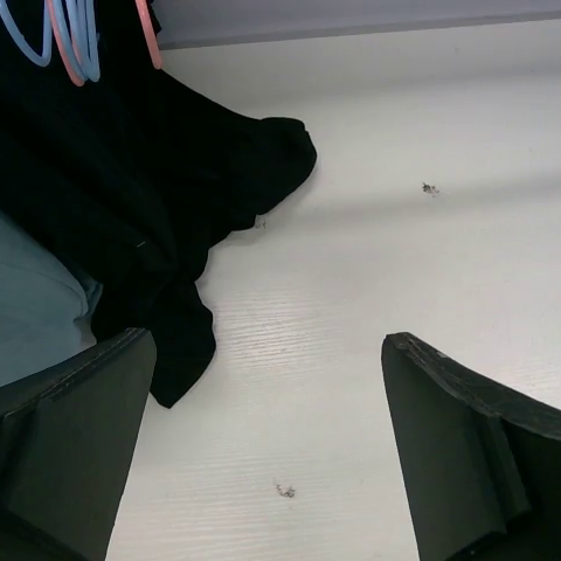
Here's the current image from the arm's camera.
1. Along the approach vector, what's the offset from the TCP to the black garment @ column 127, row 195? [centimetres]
17.0 centimetres
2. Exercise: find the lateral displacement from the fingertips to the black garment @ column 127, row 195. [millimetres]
104 millimetres to the left
